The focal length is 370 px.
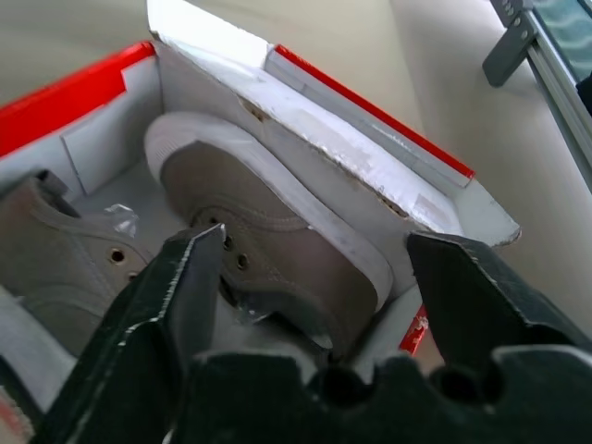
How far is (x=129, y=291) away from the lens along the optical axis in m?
0.065

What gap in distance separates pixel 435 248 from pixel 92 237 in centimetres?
12.9

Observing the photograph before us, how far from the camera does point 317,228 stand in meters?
0.158

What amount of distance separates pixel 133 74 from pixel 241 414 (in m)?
0.182

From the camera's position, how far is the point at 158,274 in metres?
0.068

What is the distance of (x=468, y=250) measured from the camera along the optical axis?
0.245 feet

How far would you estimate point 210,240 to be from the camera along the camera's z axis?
3.44 inches

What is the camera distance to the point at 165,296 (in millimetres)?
64

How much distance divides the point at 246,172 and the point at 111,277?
2.77 inches

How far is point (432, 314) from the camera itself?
0.289 feet

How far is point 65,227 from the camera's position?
0.476 feet

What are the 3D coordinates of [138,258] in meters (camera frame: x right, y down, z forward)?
(-0.059, 0.014, 0.141)

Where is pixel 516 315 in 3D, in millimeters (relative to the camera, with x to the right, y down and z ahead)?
(38, 16, 61)

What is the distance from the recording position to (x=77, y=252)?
14.3 centimetres

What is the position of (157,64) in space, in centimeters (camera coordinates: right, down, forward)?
(-7.0, -8.3, 19.0)

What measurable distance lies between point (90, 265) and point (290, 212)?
0.274 feet

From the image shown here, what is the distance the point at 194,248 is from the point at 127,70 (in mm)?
141
